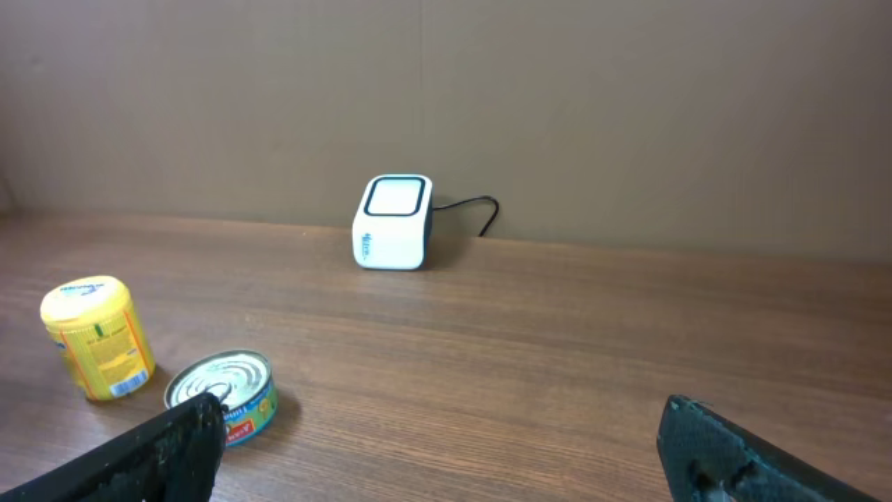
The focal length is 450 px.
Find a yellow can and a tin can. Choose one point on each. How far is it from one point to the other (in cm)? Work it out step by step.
Yellow can: pixel (88, 314), depth ≈ 33.6 cm
Tin can: pixel (230, 375), depth ≈ 34.0 cm
Gap across the image ≈ 11.5 cm
Depth gap = 34.0 − 33.6 = 0.4 cm
Distance = √(gap across the image² + depth gap²) = √(11.5² + 0.4²) = 11.5 cm
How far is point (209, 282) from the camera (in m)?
0.552
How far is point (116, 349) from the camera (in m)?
0.353
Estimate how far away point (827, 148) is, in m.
0.514
